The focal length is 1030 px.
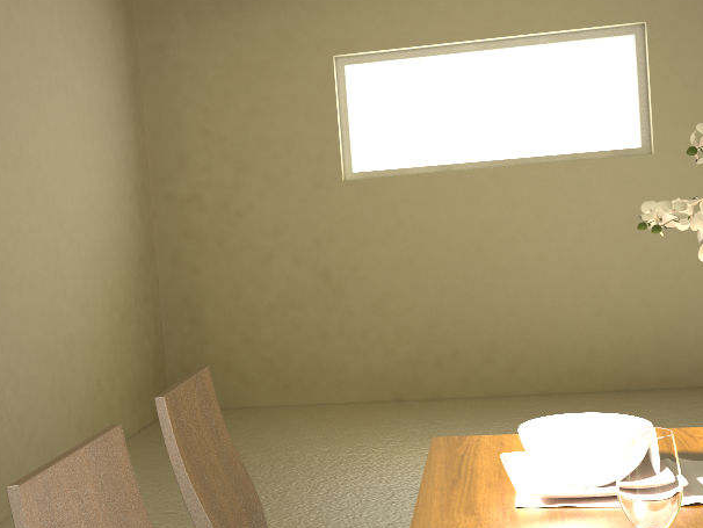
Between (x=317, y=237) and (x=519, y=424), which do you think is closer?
(x=519, y=424)

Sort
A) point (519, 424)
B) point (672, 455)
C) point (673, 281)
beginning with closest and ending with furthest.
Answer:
point (672, 455) < point (519, 424) < point (673, 281)

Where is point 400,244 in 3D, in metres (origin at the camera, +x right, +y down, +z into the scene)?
(0.33, -0.13, 6.99)

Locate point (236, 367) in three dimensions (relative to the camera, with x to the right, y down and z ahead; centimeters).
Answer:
(-81, 73, 719)

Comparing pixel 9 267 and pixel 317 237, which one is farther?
pixel 317 237

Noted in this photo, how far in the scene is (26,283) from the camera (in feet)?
16.9

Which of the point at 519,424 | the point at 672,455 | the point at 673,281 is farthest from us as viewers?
the point at 673,281

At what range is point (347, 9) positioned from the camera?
22.8 feet

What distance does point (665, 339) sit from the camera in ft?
22.3

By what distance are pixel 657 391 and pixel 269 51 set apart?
11.2 feet

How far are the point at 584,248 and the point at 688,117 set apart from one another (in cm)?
105

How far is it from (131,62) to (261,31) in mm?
913

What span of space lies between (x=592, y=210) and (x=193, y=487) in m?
5.38

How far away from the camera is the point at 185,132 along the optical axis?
714 cm

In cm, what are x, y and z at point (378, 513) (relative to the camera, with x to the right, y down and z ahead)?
(12, 109, 448)

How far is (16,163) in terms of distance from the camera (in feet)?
16.9

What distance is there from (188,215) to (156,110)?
77 cm

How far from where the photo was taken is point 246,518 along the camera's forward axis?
2.02 m

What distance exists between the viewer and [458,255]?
6943mm

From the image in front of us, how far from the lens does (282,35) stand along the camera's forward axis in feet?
23.0

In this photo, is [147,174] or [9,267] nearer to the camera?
[9,267]

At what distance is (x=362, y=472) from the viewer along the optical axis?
5.20 metres

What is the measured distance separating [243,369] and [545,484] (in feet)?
17.9
